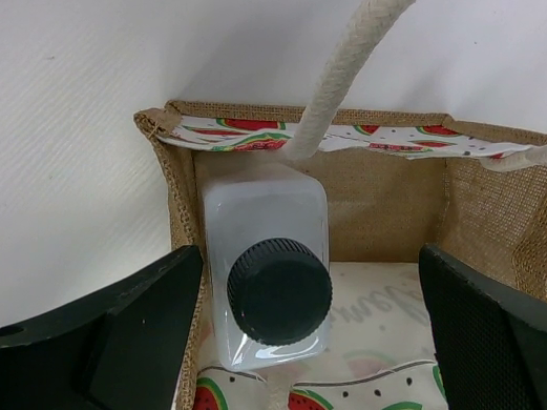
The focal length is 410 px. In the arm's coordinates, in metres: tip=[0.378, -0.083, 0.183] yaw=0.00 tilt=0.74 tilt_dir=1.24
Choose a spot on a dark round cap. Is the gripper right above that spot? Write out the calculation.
Dark round cap: at (280, 291)
Where the gripper would land: (306, 255)
Gap right in the image ≈ -0.013 m
Gap up in the image ≈ -0.006 m
Image right, in the arm's axes = (cos(yaw), sin(yaw)) = (cos(0.00), sin(0.00)) = (1.000, 0.000)
Image up, in the arm's axes = (-sin(yaw), cos(yaw)) = (0.000, 1.000)
Move = gap right × image right + gap up × image up = -0.013 × (1.000, 0.000) + (-0.006) × (0.000, 1.000) = (-0.013, -0.006) m
New position = tip + move = (0.378, -0.083) + (-0.013, -0.006) = (0.365, -0.089) m
Distance to move = √((-0.013)² + (-0.006)²) = 0.014 m
Lined up (within 0.02 m)? 0.014 < 0.02, so yes
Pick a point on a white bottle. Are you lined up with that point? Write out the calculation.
White bottle: at (264, 209)
Where the gripper would land: (306, 255)
Gap right in the image ≈ -0.015 m
Gap up in the image ≈ 0.017 m
Image right, in the arm's axes = (cos(yaw), sin(yaw)) = (cos(0.00), sin(0.00)) = (1.000, 0.000)
Image up, in the arm's axes = (-sin(yaw), cos(yaw)) = (0.000, 1.000)
Move = gap right × image right + gap up × image up = -0.015 × (1.000, 0.000) + 0.017 × (0.000, 1.000) = (-0.015, 0.017) m
New position = tip + move = (0.378, -0.083) + (-0.015, 0.017) = (0.363, -0.066) m
Distance to move = √((-0.015)² + 0.017²) = 0.023 m
Lined up (within 0.02 m)? 0.023 ≥ 0.02, so no
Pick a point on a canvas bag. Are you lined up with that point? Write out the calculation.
Canvas bag: at (509, 212)
Where the gripper would land: (306, 255)
Gap right in the image ≈ 0.135 m
Gap up in the image ≈ -0.003 m
Image right, in the arm's axes = (cos(yaw), sin(yaw)) = (cos(0.00), sin(0.00)) = (1.000, 0.000)
Image up, in the arm's axes = (-sin(yaw), cos(yaw)) = (0.000, 1.000)
Move = gap right × image right + gap up × image up = 0.135 × (1.000, 0.000) + (-0.003) × (0.000, 1.000) = (0.135, -0.003) m
New position = tip + move = (0.378, -0.083) + (0.135, -0.003) = (0.513, -0.086) m
Distance to move = √(0.135² + (-0.003)²) = 0.135 m
Lined up (within 0.02 m)? 0.135 ≥ 0.02, so no
